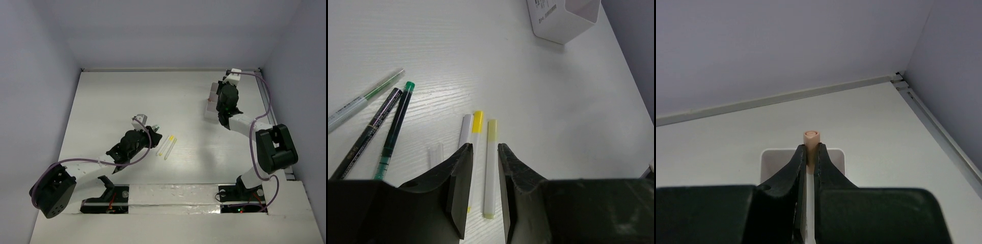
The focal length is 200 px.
| the pale green-barrelled pen at (364, 99) depth along approach from the fingertips | 2in. |
| the pale green-barrelled pen at (364, 99) horizontal side vs hand | Left. |
